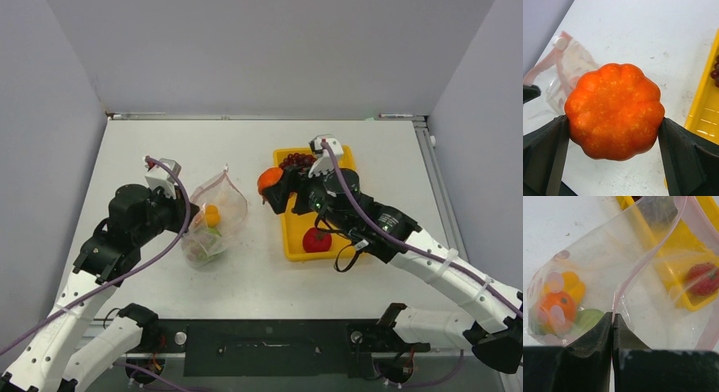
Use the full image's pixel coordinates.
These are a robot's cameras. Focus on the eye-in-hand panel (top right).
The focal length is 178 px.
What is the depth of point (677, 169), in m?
0.100
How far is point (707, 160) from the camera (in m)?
0.067
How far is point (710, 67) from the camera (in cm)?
36.7
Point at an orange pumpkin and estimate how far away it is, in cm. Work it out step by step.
Position in the image: (614, 110)
Endpoints: (605, 65), (625, 160)
Apparent span = √((625 − 605)² + (160 − 65)²) = 97 px
Actual span ≈ 7.3 cm
Depth = focal length × actual span ÷ apparent span = 178 × 7.3 ÷ 97 = 13.4 cm
